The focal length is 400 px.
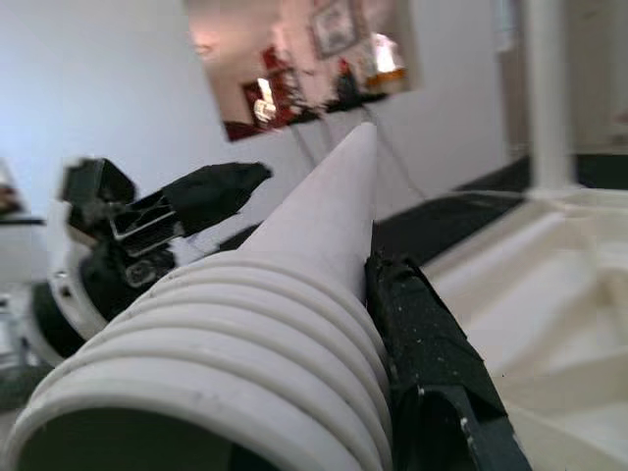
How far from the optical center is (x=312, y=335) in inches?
2.56

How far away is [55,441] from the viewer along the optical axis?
0.065m

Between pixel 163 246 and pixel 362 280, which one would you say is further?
pixel 163 246

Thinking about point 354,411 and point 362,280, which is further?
point 362,280

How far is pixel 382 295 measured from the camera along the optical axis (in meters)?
0.077

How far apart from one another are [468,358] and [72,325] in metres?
0.198

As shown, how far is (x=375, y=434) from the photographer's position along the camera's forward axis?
2.49 inches

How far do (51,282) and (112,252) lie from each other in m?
0.036

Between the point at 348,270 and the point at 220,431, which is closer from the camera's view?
the point at 220,431

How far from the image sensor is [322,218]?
10.2 cm

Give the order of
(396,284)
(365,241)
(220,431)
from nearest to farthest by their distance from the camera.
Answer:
(220,431), (396,284), (365,241)

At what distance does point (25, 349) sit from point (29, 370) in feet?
0.035

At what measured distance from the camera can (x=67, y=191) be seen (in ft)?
0.694

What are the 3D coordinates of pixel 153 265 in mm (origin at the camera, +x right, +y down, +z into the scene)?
(-81, 16, 197)

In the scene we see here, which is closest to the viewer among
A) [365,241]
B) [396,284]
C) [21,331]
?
[396,284]

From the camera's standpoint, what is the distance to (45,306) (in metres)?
0.196

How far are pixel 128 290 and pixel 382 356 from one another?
16.5 centimetres

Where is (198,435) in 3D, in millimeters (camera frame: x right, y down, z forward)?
(-19, 33, 65)

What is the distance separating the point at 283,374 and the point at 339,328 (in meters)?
0.012

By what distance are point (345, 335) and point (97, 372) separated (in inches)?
1.54

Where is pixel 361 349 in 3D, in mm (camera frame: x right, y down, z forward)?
(8, 19, 65)

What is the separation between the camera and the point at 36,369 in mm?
197

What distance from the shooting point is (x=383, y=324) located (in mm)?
71
